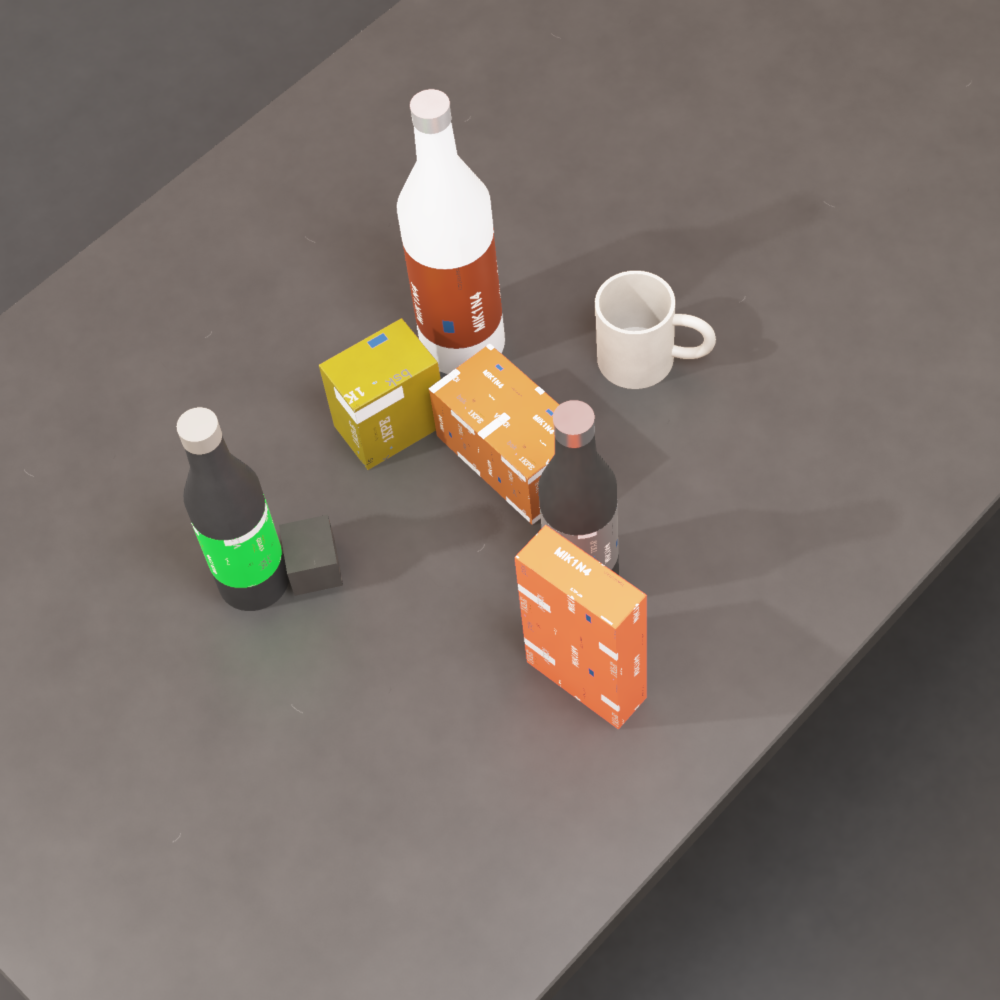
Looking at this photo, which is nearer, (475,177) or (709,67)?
(475,177)

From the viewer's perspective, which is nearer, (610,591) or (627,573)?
(610,591)

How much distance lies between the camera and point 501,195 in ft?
5.75

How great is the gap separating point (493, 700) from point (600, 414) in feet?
0.94

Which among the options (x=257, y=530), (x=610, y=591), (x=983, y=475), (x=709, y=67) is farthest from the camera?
(x=709, y=67)

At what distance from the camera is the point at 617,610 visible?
132.0cm

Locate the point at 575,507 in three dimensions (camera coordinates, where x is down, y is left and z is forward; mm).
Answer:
(6, -57, 1391)

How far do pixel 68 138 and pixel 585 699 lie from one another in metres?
1.57

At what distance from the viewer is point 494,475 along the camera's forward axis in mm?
1557

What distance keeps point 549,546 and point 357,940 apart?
1.074 feet

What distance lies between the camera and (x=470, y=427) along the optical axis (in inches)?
60.24

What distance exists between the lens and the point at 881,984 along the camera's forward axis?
6.468 feet

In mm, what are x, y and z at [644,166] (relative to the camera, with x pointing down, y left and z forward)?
(-316, -137, 1760)

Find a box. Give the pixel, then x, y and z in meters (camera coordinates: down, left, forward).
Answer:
(583, 626), at (0.092, -0.061, 1.352)

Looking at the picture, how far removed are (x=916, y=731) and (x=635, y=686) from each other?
795 millimetres

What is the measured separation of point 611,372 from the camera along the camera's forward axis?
1.62m

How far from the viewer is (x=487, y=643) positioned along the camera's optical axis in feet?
4.93

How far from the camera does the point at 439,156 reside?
1.44 metres
